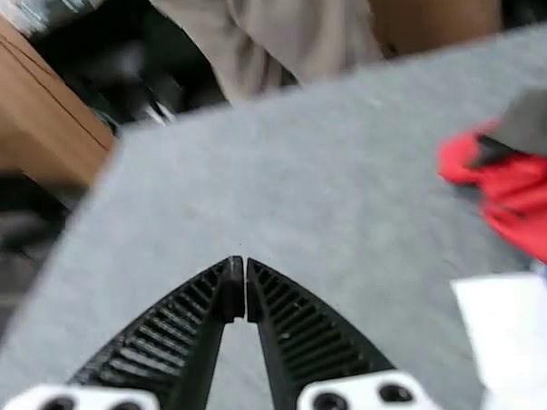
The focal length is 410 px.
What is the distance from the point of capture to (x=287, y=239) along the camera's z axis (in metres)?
0.409

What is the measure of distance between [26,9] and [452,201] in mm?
1953

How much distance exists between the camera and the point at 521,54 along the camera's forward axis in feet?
1.308

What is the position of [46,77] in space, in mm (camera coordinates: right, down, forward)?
(-979, -550, 1743)

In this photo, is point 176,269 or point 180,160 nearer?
point 176,269

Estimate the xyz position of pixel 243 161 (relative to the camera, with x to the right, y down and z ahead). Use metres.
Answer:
(-0.037, -0.054, 0.511)

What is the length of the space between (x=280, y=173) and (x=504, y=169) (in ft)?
0.737

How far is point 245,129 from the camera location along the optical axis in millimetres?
549

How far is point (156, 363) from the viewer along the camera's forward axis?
0.282 feet

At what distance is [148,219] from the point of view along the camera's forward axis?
0.542 meters

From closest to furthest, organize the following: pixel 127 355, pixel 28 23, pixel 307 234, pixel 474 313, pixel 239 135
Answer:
pixel 127 355
pixel 474 313
pixel 307 234
pixel 239 135
pixel 28 23

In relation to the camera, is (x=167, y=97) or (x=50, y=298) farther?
(x=167, y=97)

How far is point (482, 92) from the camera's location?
39.6 cm

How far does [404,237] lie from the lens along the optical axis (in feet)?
1.154

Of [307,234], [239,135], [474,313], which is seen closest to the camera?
[474,313]

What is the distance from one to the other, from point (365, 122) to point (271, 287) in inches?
14.33

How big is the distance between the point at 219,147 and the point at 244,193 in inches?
4.29

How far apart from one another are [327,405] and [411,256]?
0.283 metres

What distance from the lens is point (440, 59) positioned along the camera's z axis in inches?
17.51

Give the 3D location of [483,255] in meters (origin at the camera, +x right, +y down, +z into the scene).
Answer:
(0.156, 0.037, 0.317)

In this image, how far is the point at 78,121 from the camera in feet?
6.144

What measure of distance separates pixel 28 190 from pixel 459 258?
2.080 metres

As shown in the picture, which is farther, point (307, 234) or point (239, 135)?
point (239, 135)
